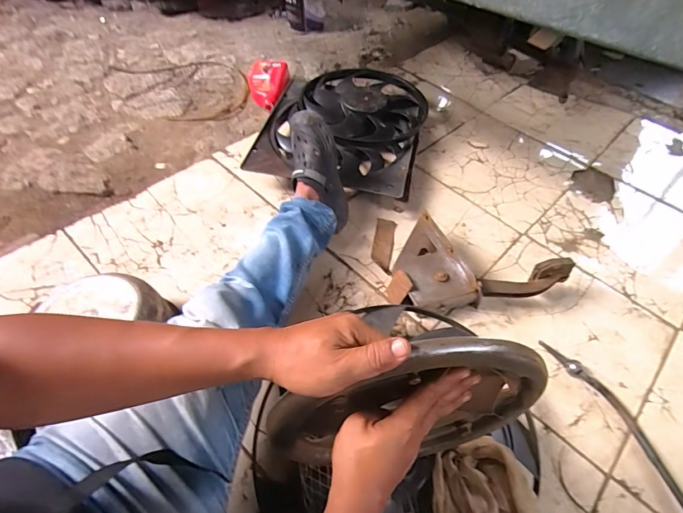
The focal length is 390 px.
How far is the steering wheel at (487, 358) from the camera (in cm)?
41.7
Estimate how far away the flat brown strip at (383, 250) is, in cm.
98.9
